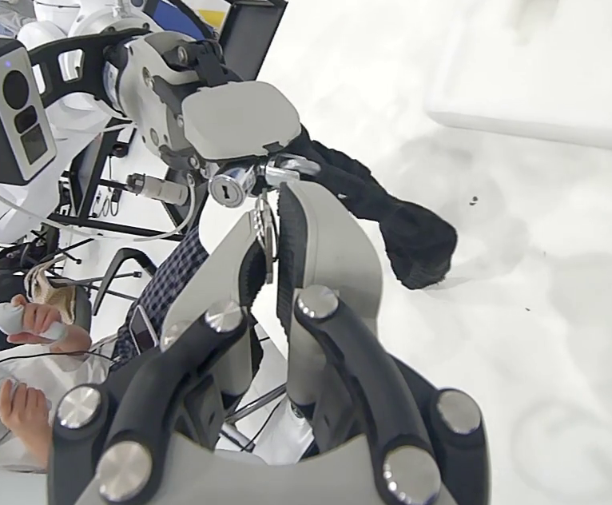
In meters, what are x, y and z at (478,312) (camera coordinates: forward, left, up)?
(0.364, -0.157, -0.054)

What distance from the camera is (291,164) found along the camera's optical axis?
0.600 feet

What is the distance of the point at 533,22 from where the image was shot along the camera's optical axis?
0.314 metres

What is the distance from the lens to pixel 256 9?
1.092 m

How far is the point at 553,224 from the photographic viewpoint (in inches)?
12.82

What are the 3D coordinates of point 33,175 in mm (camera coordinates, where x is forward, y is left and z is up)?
(190, 149, 41)

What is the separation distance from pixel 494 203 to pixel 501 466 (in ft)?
0.747

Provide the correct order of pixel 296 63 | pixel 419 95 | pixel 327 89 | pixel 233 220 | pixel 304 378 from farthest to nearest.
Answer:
1. pixel 233 220
2. pixel 296 63
3. pixel 327 89
4. pixel 419 95
5. pixel 304 378

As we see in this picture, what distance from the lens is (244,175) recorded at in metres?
0.176

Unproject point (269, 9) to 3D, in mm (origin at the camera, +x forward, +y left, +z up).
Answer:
(1036, 113, 722)

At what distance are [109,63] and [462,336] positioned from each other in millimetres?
373

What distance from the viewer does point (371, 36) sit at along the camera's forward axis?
48.3 centimetres

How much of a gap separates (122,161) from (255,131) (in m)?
3.278

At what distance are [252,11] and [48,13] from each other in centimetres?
102.4

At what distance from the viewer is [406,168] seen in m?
0.433

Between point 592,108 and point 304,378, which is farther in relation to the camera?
point 592,108

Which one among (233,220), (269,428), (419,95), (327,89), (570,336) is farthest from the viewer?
(269,428)

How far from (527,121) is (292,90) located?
38.1cm

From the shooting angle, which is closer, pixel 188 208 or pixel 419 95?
pixel 419 95

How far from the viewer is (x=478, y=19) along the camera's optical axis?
347mm

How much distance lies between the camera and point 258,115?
18.5 centimetres

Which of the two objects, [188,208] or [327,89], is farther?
[188,208]

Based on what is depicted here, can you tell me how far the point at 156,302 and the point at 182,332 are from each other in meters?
0.906
